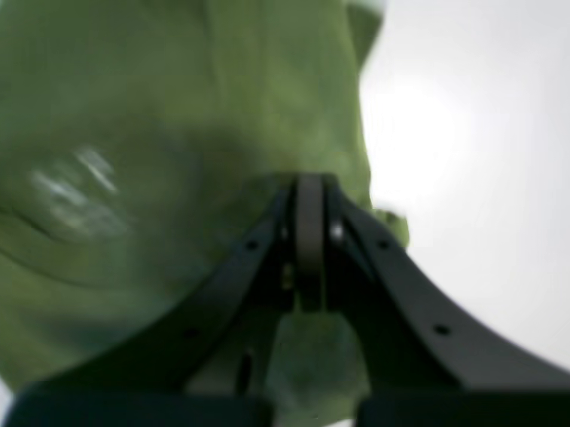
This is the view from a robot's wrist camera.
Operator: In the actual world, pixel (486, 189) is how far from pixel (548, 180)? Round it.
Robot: 3 centimetres
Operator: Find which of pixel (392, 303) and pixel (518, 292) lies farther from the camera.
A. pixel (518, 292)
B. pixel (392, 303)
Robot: A
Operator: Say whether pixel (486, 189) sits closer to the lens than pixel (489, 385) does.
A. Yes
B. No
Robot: B
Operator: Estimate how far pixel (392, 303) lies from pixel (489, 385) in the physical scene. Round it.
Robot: 2 centimetres
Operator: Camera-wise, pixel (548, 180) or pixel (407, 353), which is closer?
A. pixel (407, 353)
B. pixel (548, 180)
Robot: A
